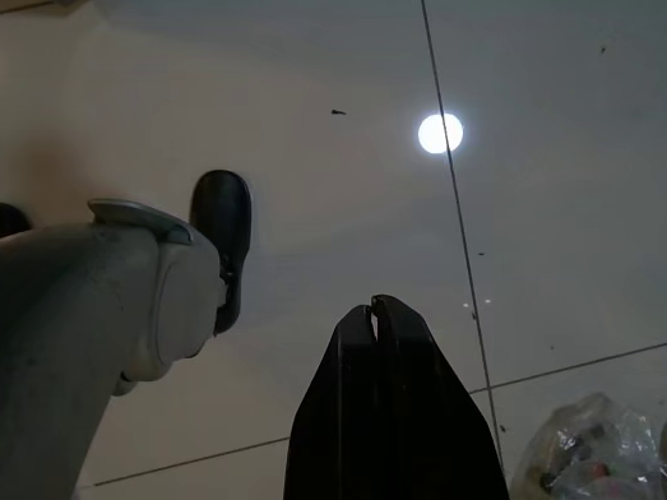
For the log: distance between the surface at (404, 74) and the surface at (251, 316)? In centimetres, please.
35.3 cm
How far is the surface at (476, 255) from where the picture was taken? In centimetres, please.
66.5 cm
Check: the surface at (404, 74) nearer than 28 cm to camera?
No
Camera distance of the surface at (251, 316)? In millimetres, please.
653 mm
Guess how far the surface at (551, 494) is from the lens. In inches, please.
27.5 in
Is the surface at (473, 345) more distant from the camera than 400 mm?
Yes
